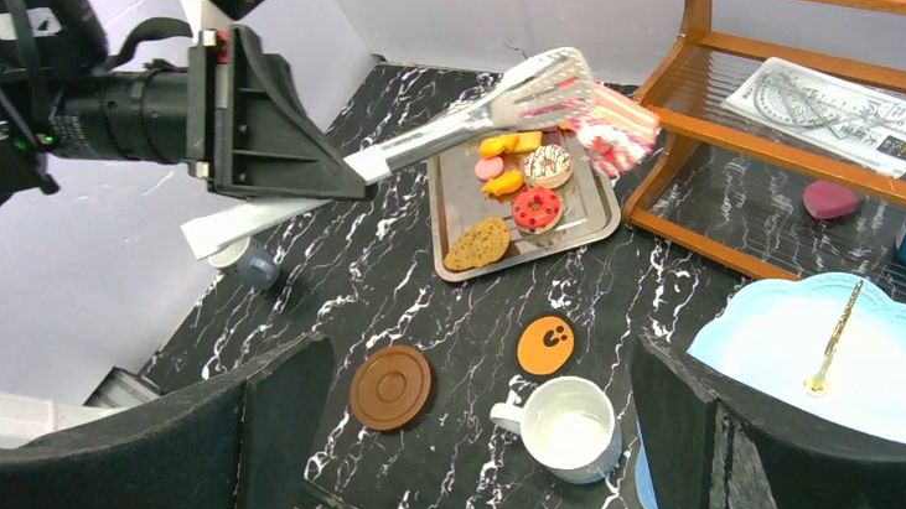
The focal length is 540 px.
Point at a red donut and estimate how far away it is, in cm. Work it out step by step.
Position in the image: (537, 206)
Edge pixels: (512, 209), (562, 209)
Size in the image = 562 − 512 = 50 px
True size ≈ 6.6 cm
Distance = focal length × true size ÷ size in the image = 540 × 6.6 ÷ 50 = 71.3 cm
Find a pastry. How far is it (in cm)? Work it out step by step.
Position in the image: (611, 126)
Edge pixels: (586, 112), (645, 158)
Size in the image = √((645 − 586)² + (158 − 112)²) = 75 px
True size ≈ 4.9 cm
Distance = focal length × true size ÷ size in the image = 540 × 4.9 ÷ 75 = 35.3 cm
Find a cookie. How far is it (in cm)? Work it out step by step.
Position in the image: (479, 240)
Edge pixels: (447, 268), (509, 228)
Size in the image = √((509 − 447)² + (268 − 228)²) = 74 px
True size ≈ 10.0 cm
Distance = focal length × true size ÷ size in the image = 540 × 10.0 ÷ 74 = 73.0 cm
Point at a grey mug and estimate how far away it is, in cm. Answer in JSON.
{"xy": [255, 266], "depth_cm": 78.2}
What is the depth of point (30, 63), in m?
0.286
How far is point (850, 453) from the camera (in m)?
0.064
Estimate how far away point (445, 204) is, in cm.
80.7
